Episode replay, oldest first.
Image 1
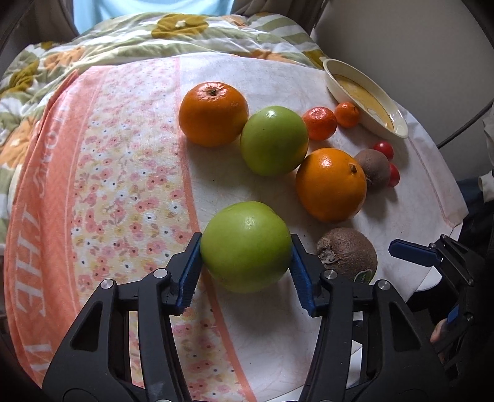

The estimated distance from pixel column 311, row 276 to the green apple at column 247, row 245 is three centimetres.
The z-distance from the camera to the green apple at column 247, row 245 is eight centimetres.
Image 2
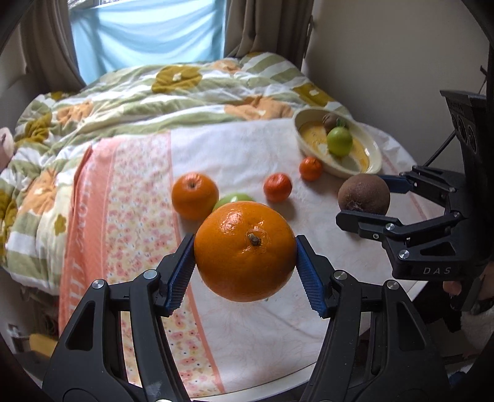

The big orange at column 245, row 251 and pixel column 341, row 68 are one hundred twenty-nine centimetres apart.
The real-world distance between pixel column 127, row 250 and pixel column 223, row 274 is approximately eighteen centimetres.
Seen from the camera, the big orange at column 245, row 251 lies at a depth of eight centimetres.
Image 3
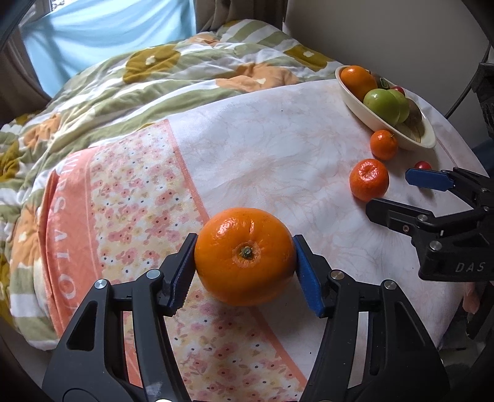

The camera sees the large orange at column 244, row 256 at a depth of eight centimetres.
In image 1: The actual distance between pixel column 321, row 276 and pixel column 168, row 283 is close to seven centimetres.
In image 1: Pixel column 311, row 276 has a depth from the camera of seven centimetres.
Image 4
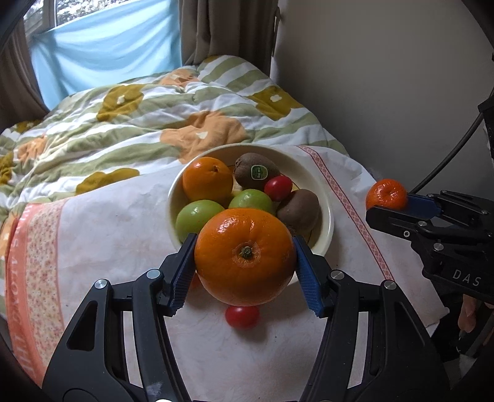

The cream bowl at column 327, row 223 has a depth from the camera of twenty-one centimetres.
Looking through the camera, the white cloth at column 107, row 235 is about twenty centimetres away.
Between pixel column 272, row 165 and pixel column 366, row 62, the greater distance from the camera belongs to pixel column 366, row 62.
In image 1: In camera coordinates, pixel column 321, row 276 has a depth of seven centimetres.
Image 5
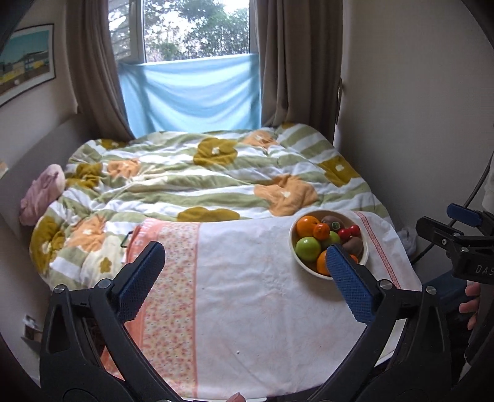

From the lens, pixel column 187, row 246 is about forty-two centimetres away.
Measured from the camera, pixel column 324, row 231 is thirty-six centimetres away.
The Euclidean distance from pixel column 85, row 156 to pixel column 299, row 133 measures one hundred forty-six centimetres.
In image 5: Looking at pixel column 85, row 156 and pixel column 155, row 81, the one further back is pixel column 155, row 81.
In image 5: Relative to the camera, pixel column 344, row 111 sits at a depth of one hundred twenty-four centimetres.
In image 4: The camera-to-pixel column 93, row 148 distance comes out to fifty-two centimetres.
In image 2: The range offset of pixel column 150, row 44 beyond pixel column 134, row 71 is fifteen centimetres.
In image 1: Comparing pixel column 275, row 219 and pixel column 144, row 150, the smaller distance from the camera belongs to pixel column 275, row 219.
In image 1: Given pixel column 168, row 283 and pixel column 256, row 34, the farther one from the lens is pixel column 256, row 34.
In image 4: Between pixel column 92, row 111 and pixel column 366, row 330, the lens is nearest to pixel column 366, row 330.
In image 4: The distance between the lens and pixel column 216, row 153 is twenty-six centimetres.
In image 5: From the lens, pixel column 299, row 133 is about one hundred sixteen centimetres away.
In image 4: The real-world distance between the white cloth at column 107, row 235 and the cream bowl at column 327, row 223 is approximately twenty-eight centimetres.
